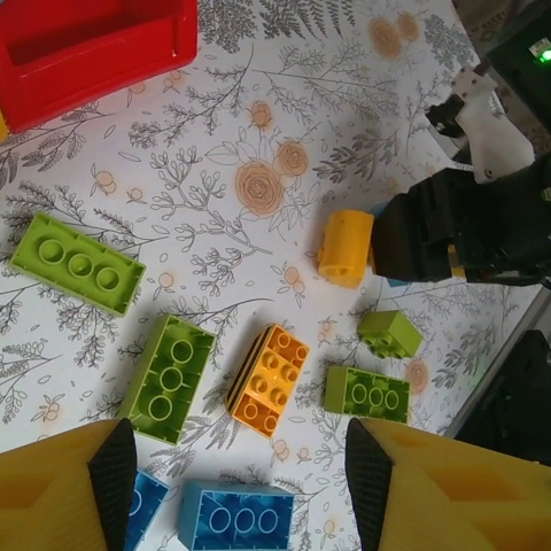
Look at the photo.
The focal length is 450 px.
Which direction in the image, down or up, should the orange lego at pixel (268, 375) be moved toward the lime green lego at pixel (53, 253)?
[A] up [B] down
A
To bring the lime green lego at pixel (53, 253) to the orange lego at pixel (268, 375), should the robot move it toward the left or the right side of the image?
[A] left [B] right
B
